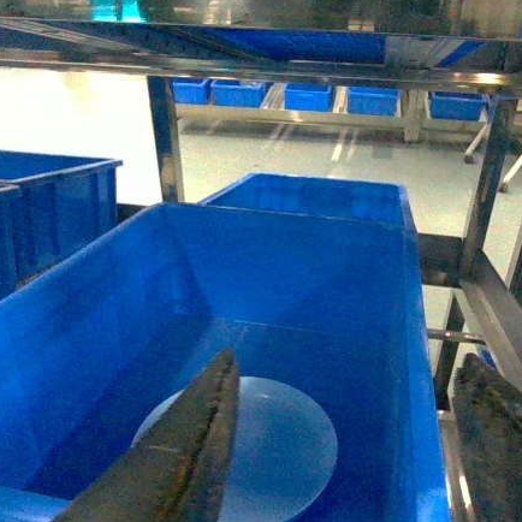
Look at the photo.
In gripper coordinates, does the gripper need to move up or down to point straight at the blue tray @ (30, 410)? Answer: Down
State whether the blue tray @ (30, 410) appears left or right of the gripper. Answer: Left
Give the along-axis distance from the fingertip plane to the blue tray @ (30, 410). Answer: 7.9 in
